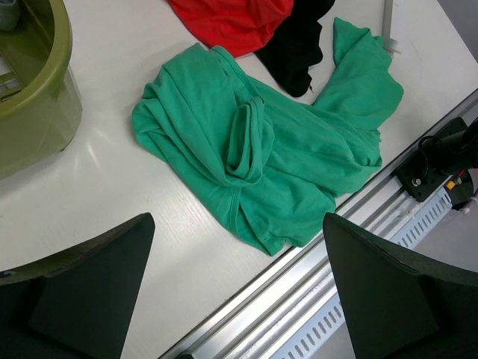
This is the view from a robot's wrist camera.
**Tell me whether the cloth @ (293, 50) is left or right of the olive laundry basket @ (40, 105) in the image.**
right

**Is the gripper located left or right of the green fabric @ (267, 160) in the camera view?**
left

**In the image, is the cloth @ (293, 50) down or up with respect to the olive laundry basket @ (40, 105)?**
up

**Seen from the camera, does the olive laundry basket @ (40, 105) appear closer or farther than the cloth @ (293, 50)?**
closer

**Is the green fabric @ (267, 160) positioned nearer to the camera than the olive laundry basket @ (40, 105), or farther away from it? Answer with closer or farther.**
farther

